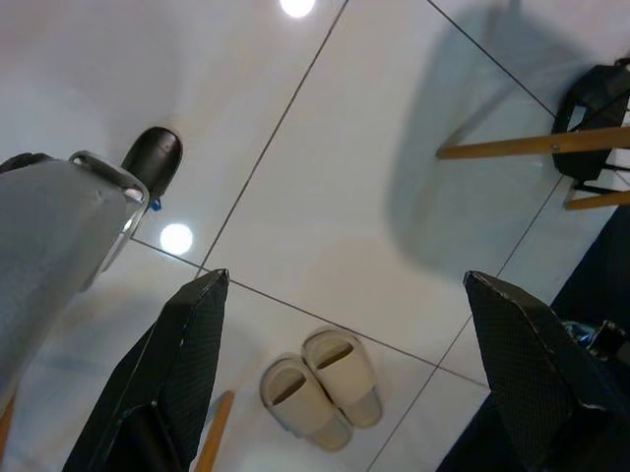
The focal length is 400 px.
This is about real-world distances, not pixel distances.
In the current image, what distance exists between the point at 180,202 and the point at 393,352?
0.566 metres

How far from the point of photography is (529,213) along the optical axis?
895mm

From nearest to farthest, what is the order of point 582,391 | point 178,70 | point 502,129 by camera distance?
point 582,391 → point 178,70 → point 502,129

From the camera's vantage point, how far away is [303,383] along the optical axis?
81.7 cm

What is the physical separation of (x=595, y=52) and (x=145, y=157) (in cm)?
90.4

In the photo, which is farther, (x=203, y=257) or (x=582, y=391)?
(x=203, y=257)

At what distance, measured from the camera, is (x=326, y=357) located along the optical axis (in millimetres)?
836

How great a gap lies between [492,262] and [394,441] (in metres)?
0.495

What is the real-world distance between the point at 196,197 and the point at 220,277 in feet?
1.861

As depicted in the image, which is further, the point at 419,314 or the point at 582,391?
the point at 419,314

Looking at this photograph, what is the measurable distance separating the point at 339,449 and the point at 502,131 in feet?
2.619

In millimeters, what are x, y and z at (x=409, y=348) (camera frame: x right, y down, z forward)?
(215, 264, 892)

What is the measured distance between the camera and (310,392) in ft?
2.707

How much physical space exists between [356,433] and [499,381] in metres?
0.951

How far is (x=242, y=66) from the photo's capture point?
0.617 m

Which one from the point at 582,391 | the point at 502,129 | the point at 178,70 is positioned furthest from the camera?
the point at 502,129

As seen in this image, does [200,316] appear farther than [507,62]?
No

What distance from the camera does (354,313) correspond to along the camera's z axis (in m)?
0.826

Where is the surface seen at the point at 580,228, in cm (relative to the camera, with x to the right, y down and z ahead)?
(64.6, -0.7, 95.8)

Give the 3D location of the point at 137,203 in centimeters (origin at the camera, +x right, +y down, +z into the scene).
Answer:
(-15.9, -2.6, 35.8)

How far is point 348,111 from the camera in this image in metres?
0.699

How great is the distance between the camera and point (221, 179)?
658 mm

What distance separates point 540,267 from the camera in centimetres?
95.0
